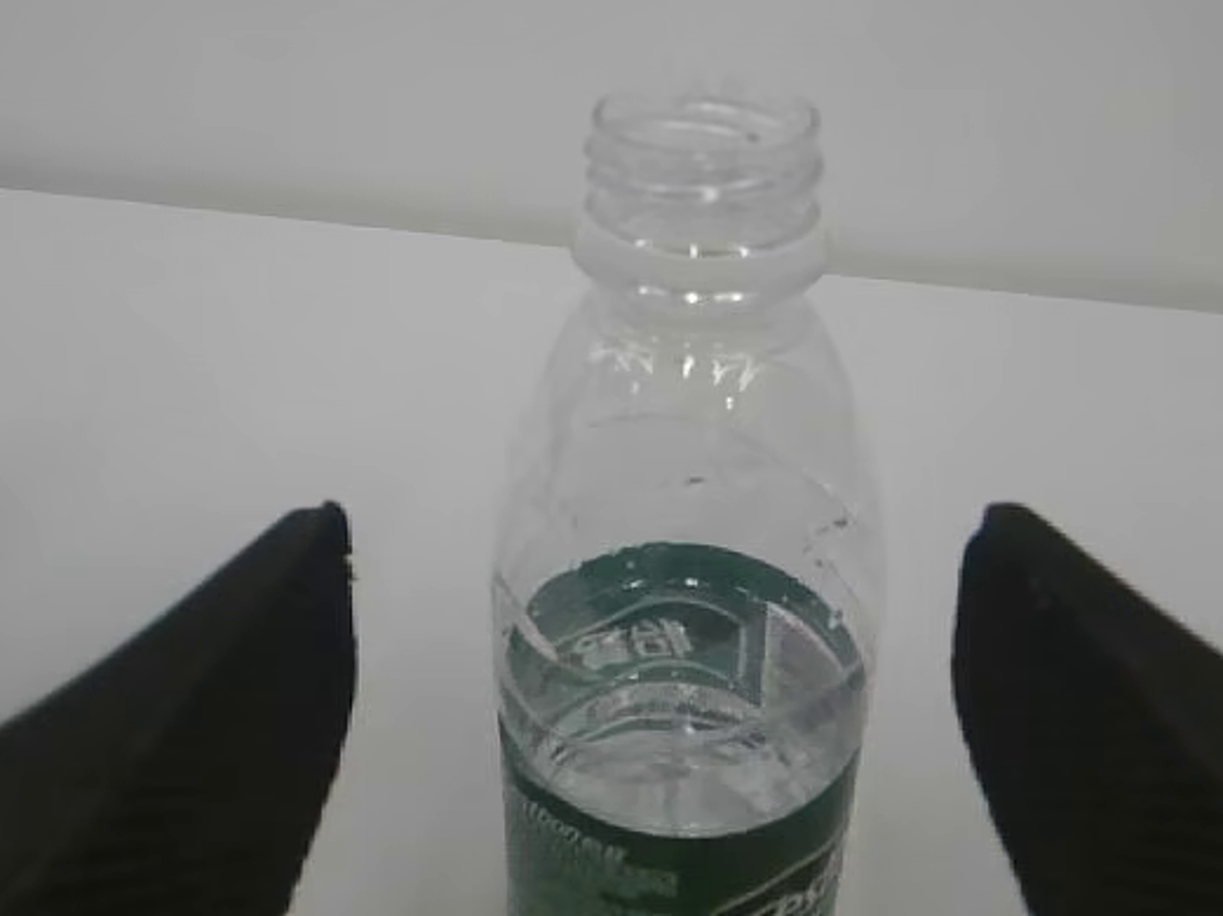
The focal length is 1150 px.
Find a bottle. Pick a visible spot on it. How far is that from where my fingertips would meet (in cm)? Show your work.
Where the fingertips would meet: pixel (647, 551), depth ≈ 12.1 cm
Bottle: pixel (691, 379), depth ≈ 39.4 cm
Forward = object depth - fingertip depth = 39.4 - 12.1 = 27.3 cm
Right of the fingertips ≈ 1.3 cm
Down from the fingertips ≈ -0.2 cm
Straight-line distance = √(forward² + right² + down²) = √(27.3² + 1.3² + (-0.2)²) = 27.3 cm
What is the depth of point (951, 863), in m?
0.24
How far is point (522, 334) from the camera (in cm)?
41.6
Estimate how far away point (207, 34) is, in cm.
46.6
